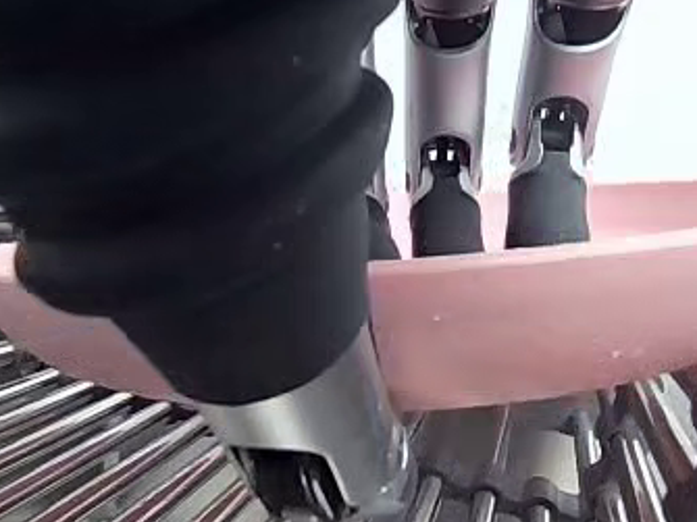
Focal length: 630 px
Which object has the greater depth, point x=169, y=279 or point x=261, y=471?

Point x=261, y=471

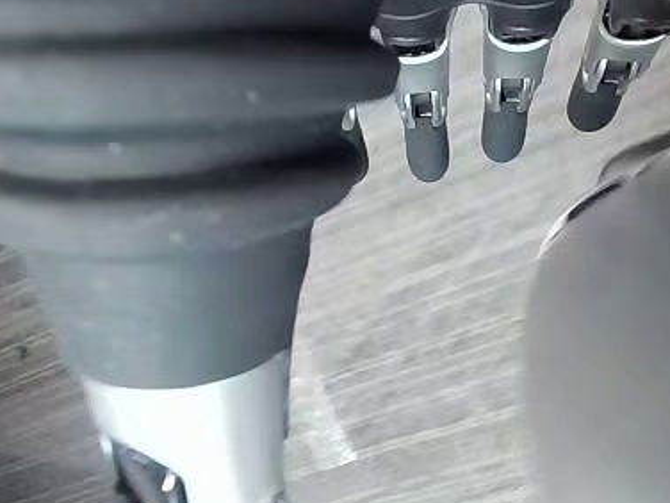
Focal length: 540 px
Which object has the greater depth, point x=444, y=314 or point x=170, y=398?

Point x=444, y=314

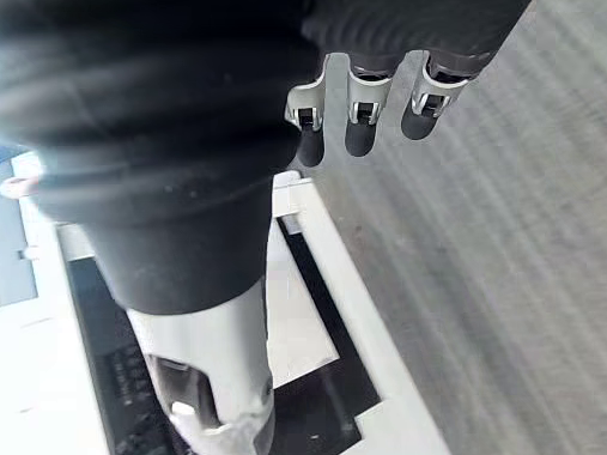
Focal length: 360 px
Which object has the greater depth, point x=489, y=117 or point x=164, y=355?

Point x=489, y=117

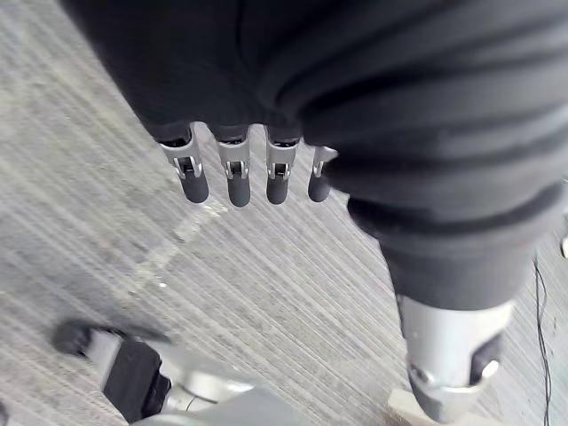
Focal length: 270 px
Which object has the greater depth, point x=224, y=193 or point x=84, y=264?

Point x=224, y=193

